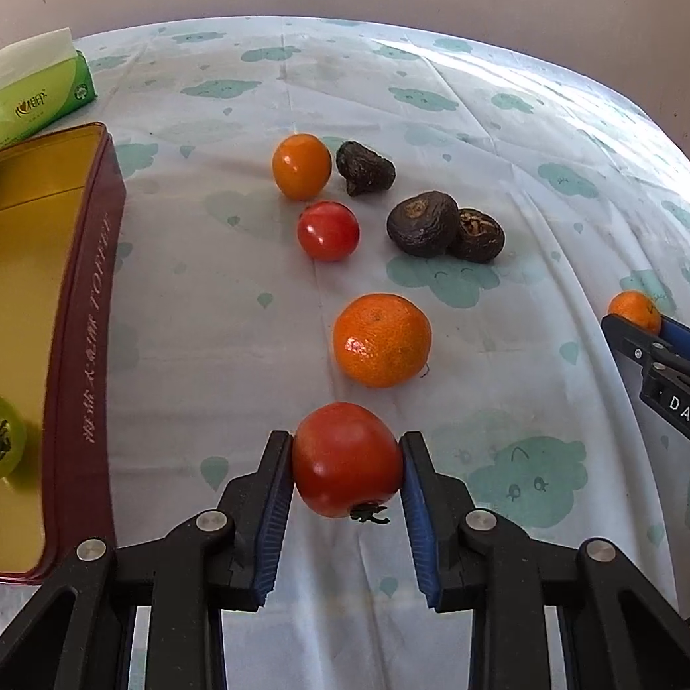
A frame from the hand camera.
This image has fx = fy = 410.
1. how wide the smaller red tomato is? Tell me briefly.
roughly 3.2 centimeters
2. open gripper how much for the orange tangerine? Tell me briefly.
Around 4.1 centimeters across.
3. Which object, the gold tin or the smaller red tomato, has more distance to the camera? Tell me briefly.
The smaller red tomato.
4. Now determine: the small orange fruit or the orange tangerine, which is farther from the camera? Answer in a sentence.
I'd go with the small orange fruit.
